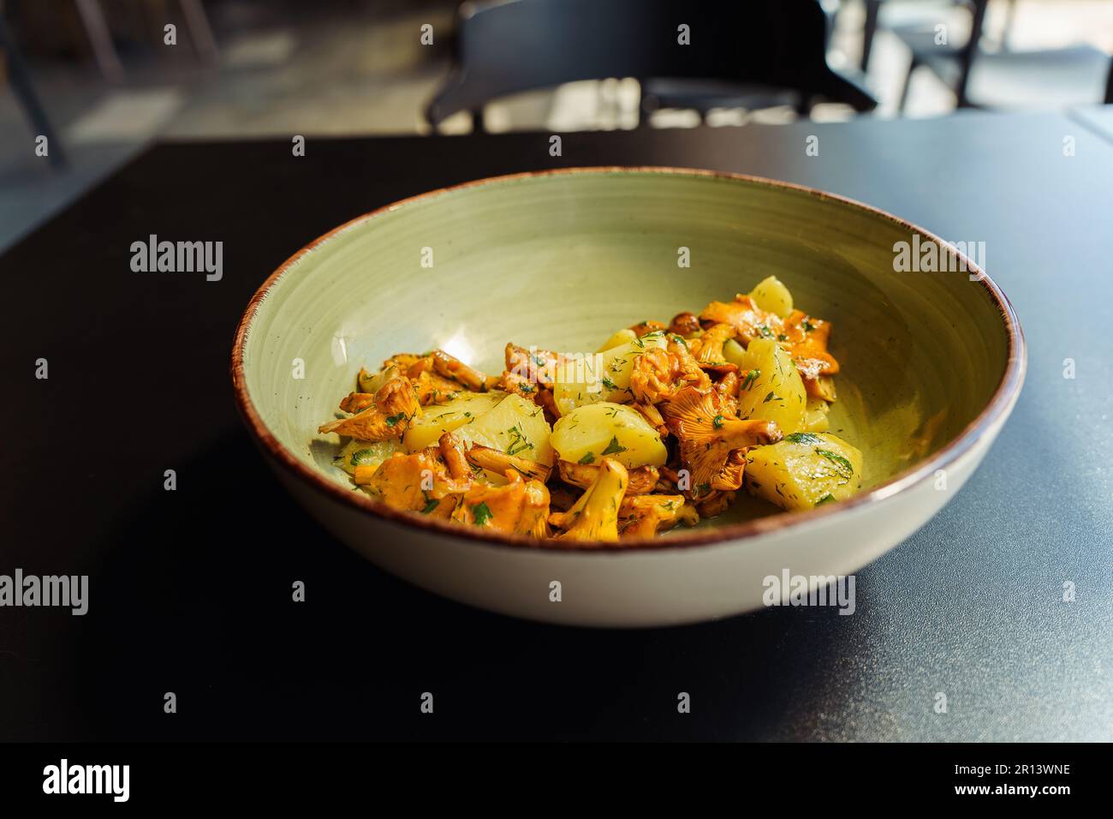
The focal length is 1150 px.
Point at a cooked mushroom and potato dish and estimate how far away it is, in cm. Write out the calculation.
Position in the image: (609, 428)
Edges: (337, 455), (831, 401)
Size in the image = sqrt((831 - 337)^2 + (455 - 401)^2) = 497 px
True size ≈ 15.4 cm
Depth = focal length * true size / size in the image = 1150 * 15.4 / 497 = 35.6 cm
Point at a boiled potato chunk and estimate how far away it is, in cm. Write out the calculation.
Position in the image: (804, 470)
Edges: (746, 475), (860, 467)
Size in the image = sqrt((860 - 746)^2 + (475 - 467)^2) = 114 px
True size ≈ 3.3 cm
Depth = focal length * true size / size in the image = 1150 * 3.3 / 114 = 33.3 cm
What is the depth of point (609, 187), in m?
0.448
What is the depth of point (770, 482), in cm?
33.2
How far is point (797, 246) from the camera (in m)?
0.424
